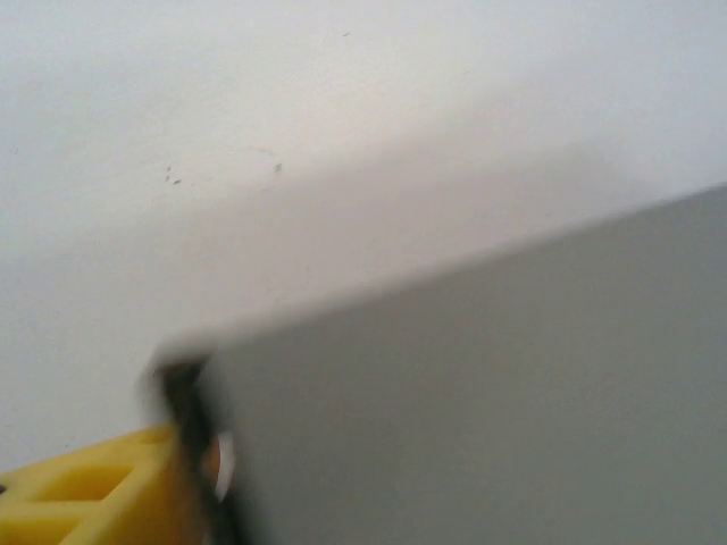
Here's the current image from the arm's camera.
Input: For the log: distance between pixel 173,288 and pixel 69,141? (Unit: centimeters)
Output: 6.5 cm
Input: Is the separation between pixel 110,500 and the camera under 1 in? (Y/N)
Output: N
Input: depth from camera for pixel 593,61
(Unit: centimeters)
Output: 24.9 cm
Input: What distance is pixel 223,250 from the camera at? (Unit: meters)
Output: 0.145 m
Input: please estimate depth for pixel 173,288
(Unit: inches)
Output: 5.3 in
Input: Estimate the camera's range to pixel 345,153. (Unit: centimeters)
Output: 17.5 cm
